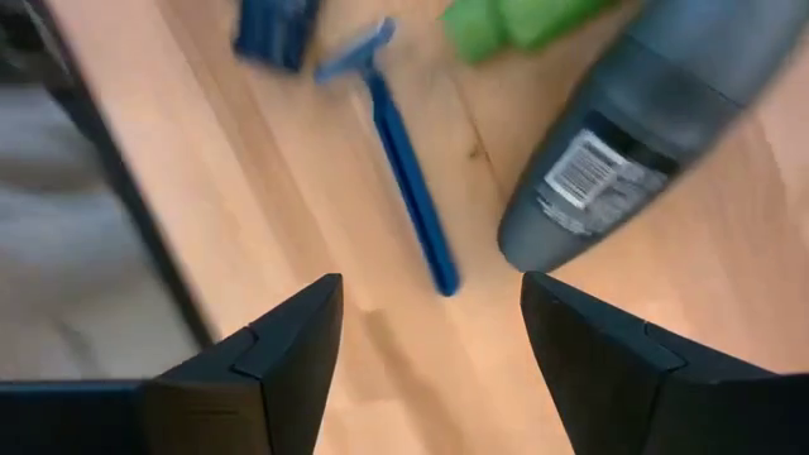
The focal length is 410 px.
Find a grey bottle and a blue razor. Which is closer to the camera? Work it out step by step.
Grey bottle: pixel (687, 68), depth ≈ 11.5 cm
Blue razor: pixel (355, 61), depth ≈ 17.7 cm
Comparison: 11.5 < 17.7
Closer: grey bottle
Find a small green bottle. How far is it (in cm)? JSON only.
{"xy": [487, 24], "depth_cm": 13.9}
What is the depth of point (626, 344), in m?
0.07
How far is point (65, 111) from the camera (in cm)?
23.5
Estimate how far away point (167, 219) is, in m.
0.23
